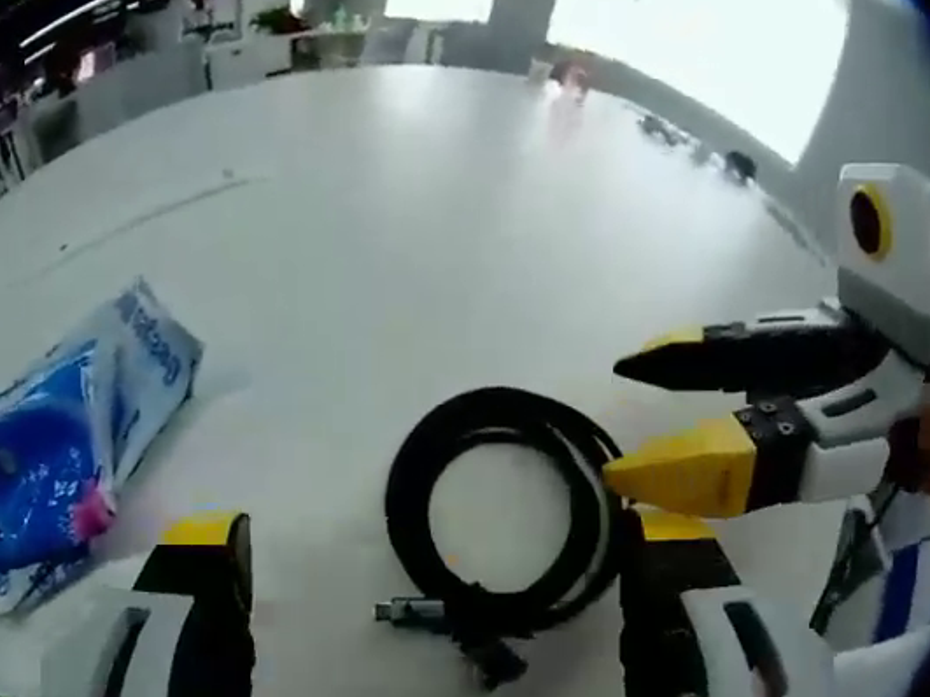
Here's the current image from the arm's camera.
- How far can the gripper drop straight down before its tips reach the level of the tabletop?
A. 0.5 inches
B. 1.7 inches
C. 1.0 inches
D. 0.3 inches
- C.
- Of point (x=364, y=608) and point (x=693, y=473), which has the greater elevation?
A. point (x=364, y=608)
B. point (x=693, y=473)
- B.
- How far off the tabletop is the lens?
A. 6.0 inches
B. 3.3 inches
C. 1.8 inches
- A.
